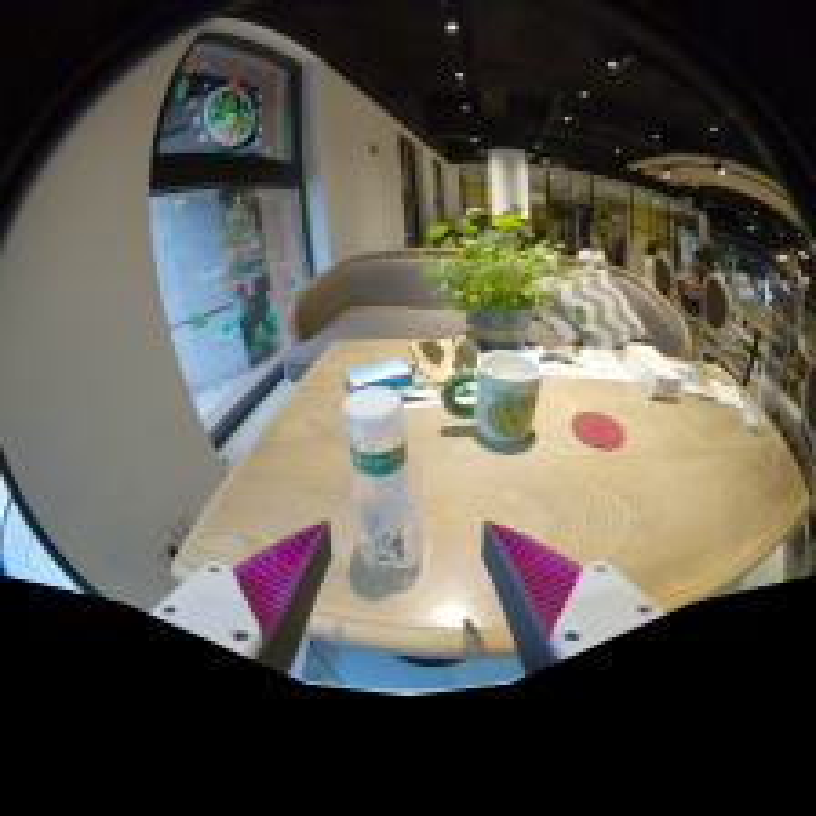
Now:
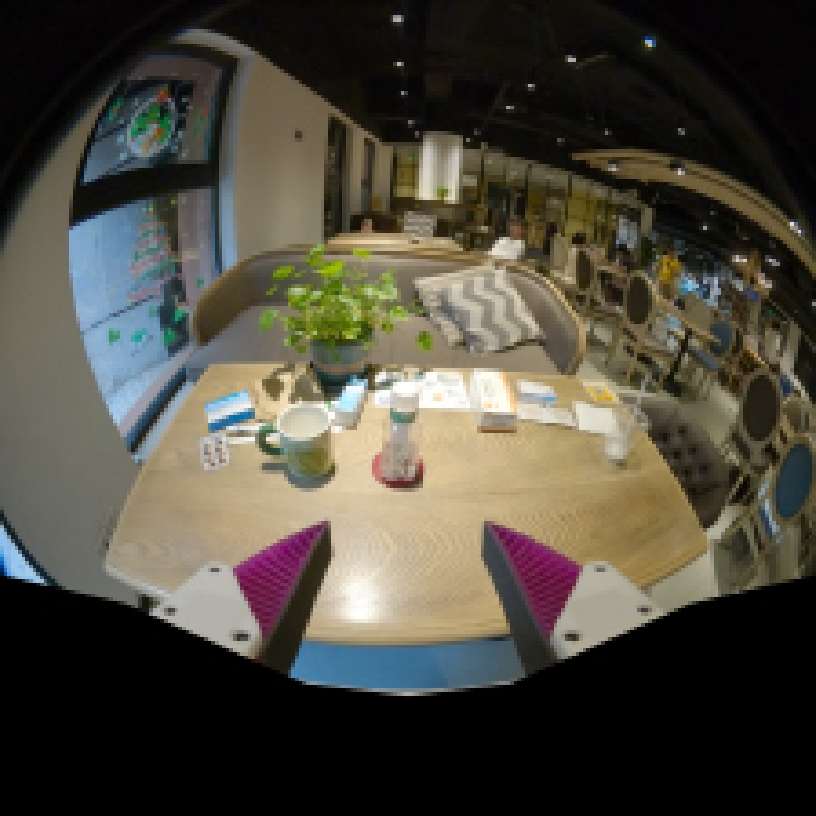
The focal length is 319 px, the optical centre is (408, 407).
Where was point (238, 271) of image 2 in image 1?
[337, 270]
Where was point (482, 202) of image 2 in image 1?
[551, 220]
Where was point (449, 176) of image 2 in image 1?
[520, 193]
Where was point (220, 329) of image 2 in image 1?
[322, 326]
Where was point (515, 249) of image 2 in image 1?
[599, 259]
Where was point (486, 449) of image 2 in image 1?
[664, 415]
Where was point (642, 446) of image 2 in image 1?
[764, 420]
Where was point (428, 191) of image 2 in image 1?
[501, 208]
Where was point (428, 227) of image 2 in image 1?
hidden
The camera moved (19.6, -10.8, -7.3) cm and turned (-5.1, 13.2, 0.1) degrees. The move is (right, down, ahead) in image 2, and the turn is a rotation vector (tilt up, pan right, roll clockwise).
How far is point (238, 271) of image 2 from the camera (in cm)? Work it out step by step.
Same point in image 1: (337, 270)
Lens distortion: too large to triangulate
Depth by eye ≈ 135.9 cm
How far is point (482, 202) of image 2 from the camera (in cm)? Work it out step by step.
Same point in image 1: (551, 220)
Lens distortion: too large to triangulate
Depth by eye ≈ 502.1 cm
